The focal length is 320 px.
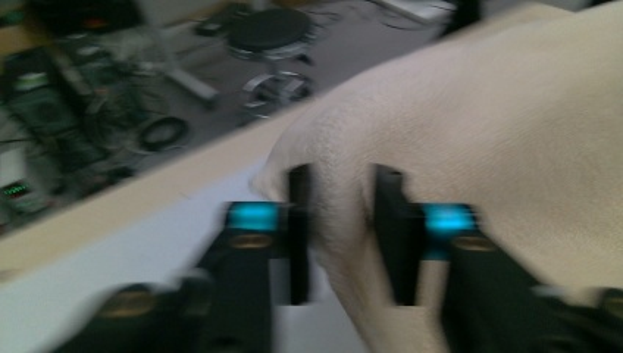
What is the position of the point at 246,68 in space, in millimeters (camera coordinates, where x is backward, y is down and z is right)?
(-1730, -588, -357)

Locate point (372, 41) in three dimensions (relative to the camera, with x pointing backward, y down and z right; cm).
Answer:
(-184.6, -78.2, 35.2)

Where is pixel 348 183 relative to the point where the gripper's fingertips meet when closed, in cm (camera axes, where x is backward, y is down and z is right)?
(-1.1, -0.5, 0.5)

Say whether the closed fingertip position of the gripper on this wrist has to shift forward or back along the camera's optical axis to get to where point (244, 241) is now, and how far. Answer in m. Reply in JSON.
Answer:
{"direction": "back", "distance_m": 0.040}

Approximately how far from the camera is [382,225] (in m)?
0.096

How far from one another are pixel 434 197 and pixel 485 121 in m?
0.048

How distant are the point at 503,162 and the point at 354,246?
0.099m

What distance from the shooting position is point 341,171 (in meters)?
0.126

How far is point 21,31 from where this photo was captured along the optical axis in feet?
4.731

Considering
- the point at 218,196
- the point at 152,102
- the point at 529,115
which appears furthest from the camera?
the point at 152,102

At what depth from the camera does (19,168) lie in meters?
1.118

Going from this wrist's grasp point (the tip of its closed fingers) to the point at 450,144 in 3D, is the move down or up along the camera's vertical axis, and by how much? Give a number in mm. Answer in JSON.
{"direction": "up", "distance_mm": 24}

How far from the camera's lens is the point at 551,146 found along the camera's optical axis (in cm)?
15.9

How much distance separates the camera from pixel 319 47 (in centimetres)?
185.1

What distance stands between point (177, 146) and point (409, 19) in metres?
1.598

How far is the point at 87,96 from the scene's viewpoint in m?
1.305

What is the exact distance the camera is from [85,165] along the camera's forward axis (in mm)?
1303

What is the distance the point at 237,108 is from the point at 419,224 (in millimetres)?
1507

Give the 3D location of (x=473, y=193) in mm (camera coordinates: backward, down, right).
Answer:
(-163, 9, 83)

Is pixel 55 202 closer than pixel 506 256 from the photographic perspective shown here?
No

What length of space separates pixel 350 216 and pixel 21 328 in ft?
0.951

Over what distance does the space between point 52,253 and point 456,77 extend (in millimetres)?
364

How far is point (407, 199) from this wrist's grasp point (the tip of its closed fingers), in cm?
2.9

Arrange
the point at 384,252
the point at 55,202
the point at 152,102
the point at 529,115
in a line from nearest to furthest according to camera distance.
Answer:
the point at 384,252 < the point at 529,115 < the point at 55,202 < the point at 152,102

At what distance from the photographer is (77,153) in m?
1.264

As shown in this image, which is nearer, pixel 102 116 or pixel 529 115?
pixel 529 115

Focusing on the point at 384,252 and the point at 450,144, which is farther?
the point at 450,144
